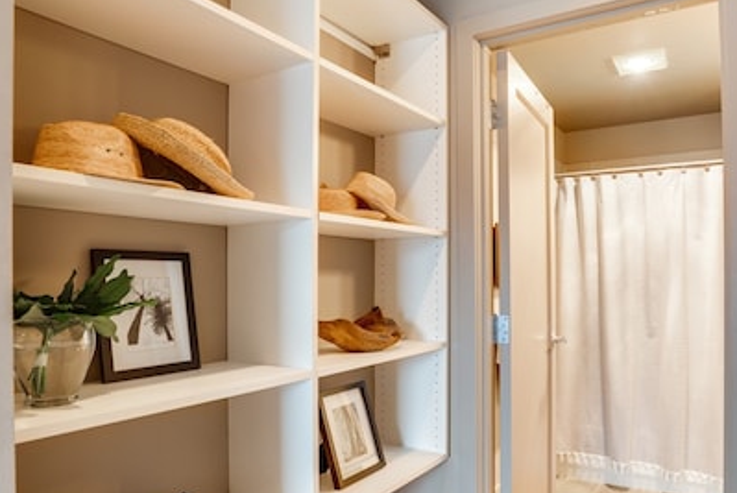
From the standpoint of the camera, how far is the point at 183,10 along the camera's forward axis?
112 cm

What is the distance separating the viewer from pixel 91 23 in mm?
1184

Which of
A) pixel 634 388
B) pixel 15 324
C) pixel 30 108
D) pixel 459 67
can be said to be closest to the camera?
pixel 15 324

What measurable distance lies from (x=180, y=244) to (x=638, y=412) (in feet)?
9.04

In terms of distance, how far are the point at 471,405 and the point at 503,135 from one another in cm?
95

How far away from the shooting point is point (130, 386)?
1.13 metres

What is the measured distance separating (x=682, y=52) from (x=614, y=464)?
233 centimetres

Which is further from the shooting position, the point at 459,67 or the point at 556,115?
the point at 556,115

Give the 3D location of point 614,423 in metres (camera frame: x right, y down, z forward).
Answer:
(1.49, 1.07, 2.95)

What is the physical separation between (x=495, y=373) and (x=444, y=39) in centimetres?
119

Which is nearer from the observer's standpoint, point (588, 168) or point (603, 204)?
point (603, 204)

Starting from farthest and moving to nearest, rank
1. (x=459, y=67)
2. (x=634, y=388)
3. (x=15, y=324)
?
(x=634, y=388) > (x=459, y=67) > (x=15, y=324)

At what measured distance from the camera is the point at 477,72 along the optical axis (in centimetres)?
183

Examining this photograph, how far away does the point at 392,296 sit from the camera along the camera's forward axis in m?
1.93

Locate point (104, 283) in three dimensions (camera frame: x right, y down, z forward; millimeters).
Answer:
(-451, 70, 990)

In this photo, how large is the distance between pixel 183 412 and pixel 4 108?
2.99 ft

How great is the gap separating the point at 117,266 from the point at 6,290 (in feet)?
2.07

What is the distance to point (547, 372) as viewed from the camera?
2222 mm

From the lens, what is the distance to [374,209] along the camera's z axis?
1.60 meters

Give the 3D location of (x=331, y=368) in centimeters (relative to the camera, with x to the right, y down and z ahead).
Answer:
(-9, 31, 135)

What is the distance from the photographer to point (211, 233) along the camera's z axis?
56.0 inches

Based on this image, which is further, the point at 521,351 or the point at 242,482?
the point at 521,351

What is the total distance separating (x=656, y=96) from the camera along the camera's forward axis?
316 cm
